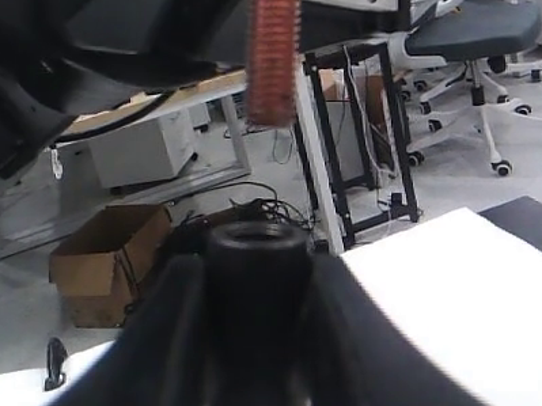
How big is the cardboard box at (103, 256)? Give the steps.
True span ≈ 41.1 cm
Opposite edges: (72, 320), (128, 207)
Span in pixels = √((128 - 72)² + (320 - 207)²) = 126 px
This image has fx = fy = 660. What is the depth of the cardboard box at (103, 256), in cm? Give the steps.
Distance = focal length × true span / span in pixels = 660 × 41.1 / 126 = 215.3 cm
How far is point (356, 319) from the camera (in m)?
0.093
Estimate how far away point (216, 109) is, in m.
3.686
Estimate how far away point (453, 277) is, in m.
0.699
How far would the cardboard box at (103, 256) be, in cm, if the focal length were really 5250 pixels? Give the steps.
Distance = focal length × true span / span in pixels = 5250 × 41.1 / 126 = 1712.5 cm
